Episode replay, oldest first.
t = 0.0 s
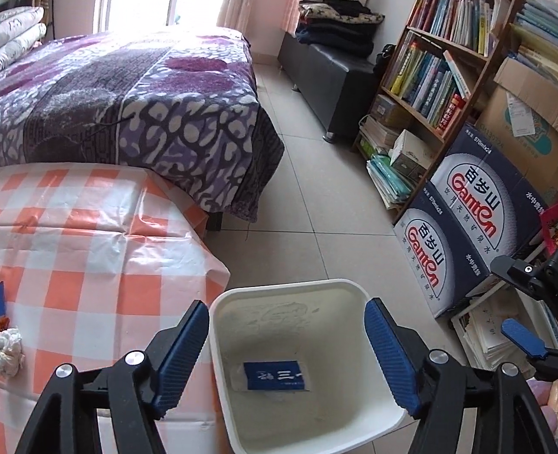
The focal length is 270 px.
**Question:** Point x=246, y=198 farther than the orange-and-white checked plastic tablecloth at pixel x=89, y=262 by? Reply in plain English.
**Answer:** Approximately 27.4 centimetres.

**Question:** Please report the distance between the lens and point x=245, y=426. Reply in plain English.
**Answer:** Estimated at 38.9 centimetres.

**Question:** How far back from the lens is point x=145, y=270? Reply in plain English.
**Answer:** It's roughly 31.0 centimetres from the lens.

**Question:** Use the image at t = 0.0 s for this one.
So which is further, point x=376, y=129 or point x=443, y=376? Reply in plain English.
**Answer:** Point x=376, y=129 is deeper.

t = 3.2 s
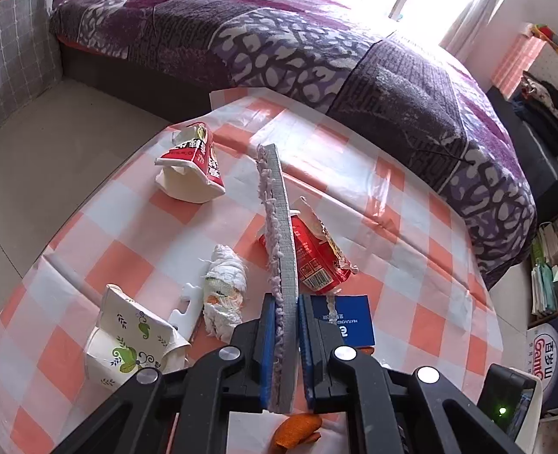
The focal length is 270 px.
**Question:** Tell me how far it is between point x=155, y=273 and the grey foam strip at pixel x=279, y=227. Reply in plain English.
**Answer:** Around 16.9 centimetres, point to point.

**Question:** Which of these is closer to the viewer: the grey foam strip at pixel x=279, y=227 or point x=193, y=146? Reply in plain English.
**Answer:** The grey foam strip at pixel x=279, y=227 is nearer the lens.

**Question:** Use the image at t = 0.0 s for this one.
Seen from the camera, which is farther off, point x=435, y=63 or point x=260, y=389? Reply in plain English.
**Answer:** Point x=435, y=63, it's more distant.

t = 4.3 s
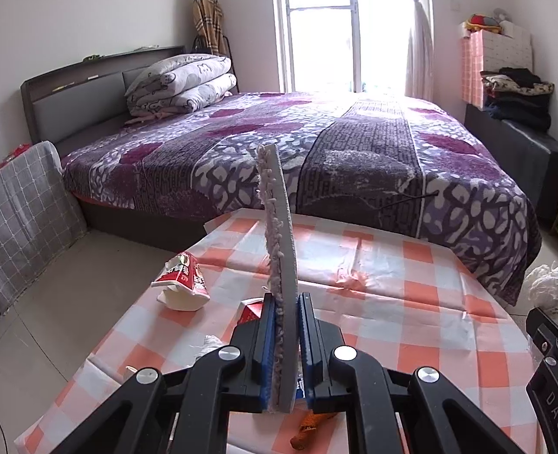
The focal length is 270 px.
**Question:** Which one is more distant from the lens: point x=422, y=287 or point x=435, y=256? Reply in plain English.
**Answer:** Point x=435, y=256 is the farther one.

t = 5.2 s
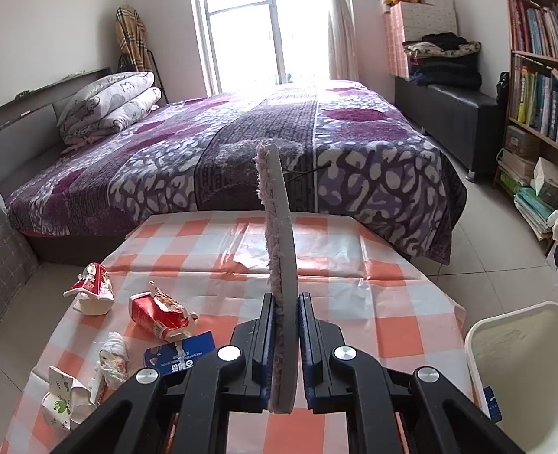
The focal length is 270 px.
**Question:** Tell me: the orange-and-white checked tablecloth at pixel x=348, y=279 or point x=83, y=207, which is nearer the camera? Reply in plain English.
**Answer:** Closer: the orange-and-white checked tablecloth at pixel x=348, y=279

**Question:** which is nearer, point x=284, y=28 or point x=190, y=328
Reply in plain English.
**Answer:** It looks like point x=190, y=328 is nearer.

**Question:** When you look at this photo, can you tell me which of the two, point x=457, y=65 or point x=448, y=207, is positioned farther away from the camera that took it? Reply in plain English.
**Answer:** That would be point x=457, y=65.

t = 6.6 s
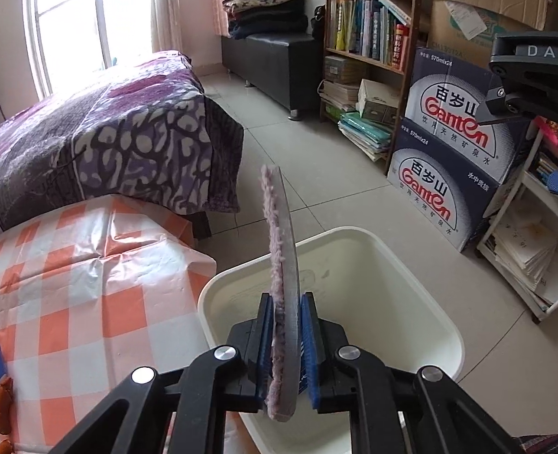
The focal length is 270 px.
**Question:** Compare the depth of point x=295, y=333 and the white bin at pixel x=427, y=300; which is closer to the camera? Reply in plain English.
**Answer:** Pretty sure it's point x=295, y=333.

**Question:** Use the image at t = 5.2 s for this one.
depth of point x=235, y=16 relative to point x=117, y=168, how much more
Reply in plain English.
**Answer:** I'd say 129.2 centimetres.

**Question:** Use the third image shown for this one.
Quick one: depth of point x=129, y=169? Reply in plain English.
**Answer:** 76.6 centimetres from the camera.

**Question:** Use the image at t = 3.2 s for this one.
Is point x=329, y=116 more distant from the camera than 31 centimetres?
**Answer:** yes

